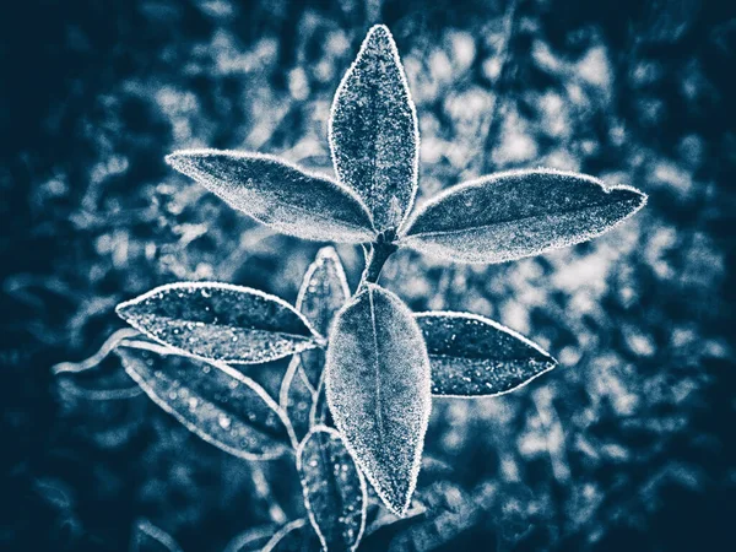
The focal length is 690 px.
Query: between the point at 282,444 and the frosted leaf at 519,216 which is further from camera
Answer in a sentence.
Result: That's the point at 282,444.
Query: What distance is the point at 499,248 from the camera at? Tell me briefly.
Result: About 139 millimetres from the camera.
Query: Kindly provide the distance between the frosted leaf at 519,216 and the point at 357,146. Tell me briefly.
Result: Roughly 37 millimetres.
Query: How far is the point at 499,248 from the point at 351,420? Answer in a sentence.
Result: My estimate is 46 millimetres.
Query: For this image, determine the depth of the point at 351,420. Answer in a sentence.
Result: I'd estimate 134 millimetres.
